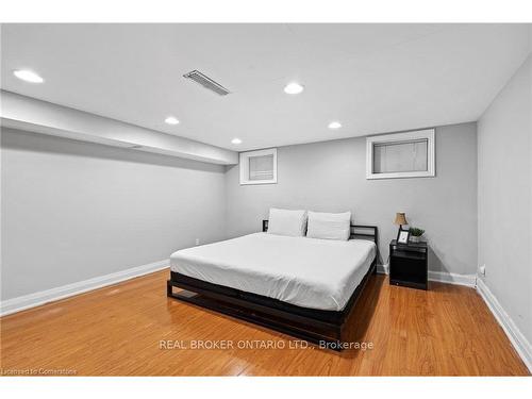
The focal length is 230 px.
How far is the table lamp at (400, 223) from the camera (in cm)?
346.3
